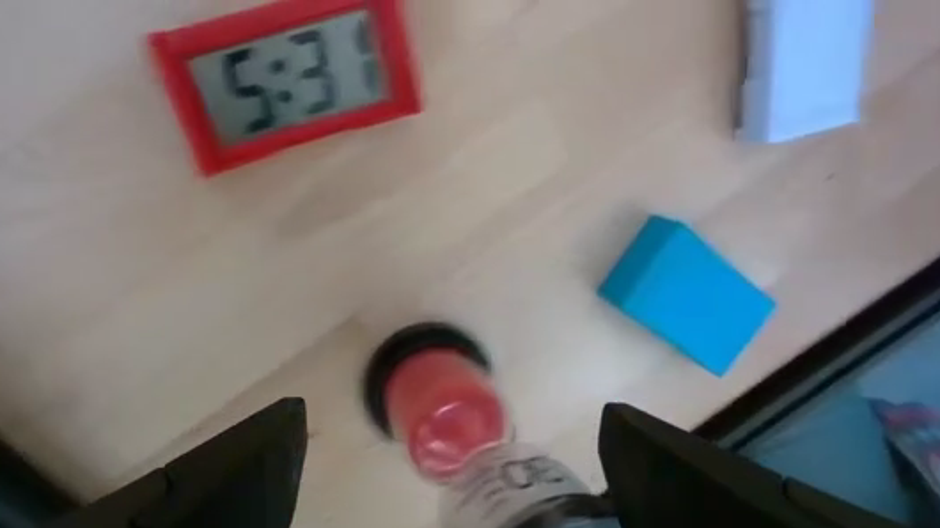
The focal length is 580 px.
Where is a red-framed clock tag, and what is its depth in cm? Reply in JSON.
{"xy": [288, 80], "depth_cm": 14.6}
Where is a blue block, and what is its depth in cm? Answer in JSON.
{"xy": [683, 295], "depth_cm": 20.2}
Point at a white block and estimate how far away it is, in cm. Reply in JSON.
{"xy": [800, 64], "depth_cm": 17.9}
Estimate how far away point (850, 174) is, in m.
0.223
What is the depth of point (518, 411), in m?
0.225
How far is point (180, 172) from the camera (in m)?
0.159
